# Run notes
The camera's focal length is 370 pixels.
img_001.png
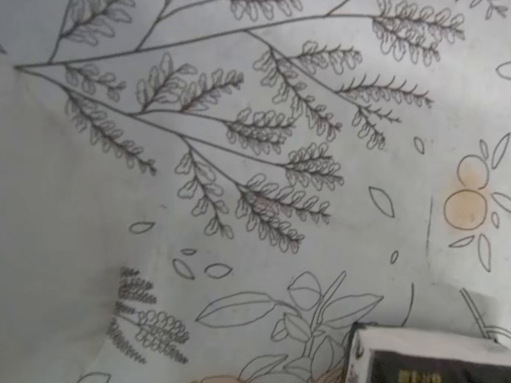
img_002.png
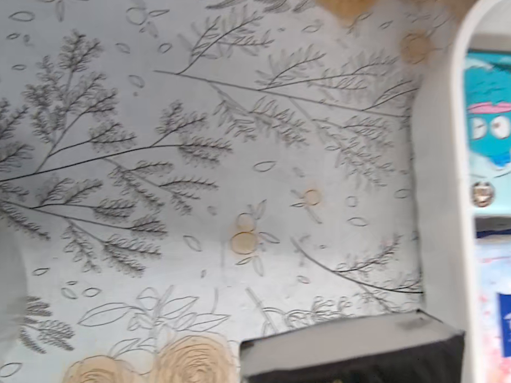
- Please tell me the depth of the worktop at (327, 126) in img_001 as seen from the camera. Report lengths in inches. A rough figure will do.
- 4 inches
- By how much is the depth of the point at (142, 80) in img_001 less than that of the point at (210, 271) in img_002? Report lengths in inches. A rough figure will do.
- 3 inches
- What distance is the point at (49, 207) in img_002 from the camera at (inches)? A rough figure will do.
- 8 inches
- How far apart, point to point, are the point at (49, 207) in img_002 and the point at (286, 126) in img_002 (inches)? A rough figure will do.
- 4 inches
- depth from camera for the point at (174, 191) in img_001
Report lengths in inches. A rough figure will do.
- 4 inches
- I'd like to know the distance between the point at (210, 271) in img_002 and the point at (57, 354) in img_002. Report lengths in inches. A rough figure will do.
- 3 inches
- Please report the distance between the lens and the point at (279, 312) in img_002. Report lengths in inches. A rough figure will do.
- 8 inches
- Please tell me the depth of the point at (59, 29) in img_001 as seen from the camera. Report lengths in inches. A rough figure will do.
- 4 inches
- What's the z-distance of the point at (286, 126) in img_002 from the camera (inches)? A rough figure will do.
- 8 inches
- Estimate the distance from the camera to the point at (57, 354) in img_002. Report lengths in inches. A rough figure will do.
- 7 inches
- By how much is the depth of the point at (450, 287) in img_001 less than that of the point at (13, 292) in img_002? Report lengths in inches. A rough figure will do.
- 4 inches
